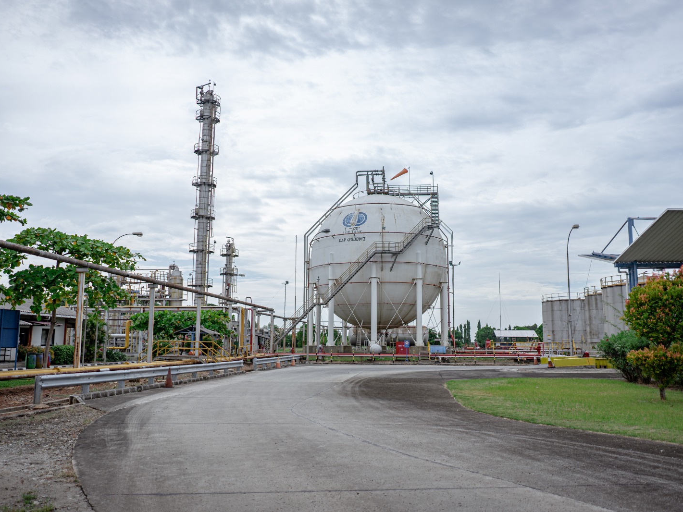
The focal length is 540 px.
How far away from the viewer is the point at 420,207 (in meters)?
42.4

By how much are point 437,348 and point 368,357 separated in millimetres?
5116

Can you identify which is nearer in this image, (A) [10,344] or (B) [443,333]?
(A) [10,344]

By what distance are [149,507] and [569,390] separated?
14161mm

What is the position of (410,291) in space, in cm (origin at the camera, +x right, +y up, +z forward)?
(507, -260, 3947)

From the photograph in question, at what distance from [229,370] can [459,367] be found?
14.1 metres

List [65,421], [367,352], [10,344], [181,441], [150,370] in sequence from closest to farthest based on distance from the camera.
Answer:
1. [181,441]
2. [65,421]
3. [10,344]
4. [150,370]
5. [367,352]

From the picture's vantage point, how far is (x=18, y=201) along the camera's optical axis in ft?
42.1

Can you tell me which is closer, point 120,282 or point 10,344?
point 10,344

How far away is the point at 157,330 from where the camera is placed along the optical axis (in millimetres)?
31009

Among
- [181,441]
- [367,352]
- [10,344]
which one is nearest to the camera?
[181,441]

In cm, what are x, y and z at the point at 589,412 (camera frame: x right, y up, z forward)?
(515, -325, 1101)

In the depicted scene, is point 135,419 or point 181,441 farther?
point 135,419

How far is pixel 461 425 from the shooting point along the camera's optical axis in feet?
30.9

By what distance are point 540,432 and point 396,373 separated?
1484 cm

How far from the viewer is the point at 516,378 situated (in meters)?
21.6

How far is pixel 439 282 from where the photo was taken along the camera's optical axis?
41469mm

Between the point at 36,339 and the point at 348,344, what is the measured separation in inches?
910

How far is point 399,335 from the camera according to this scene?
4299 centimetres

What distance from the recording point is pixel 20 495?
5.16 metres

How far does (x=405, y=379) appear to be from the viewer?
19974mm

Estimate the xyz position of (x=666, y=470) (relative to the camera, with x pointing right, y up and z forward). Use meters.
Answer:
(3.79, -2.50, 6.16)

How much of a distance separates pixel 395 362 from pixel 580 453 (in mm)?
29764
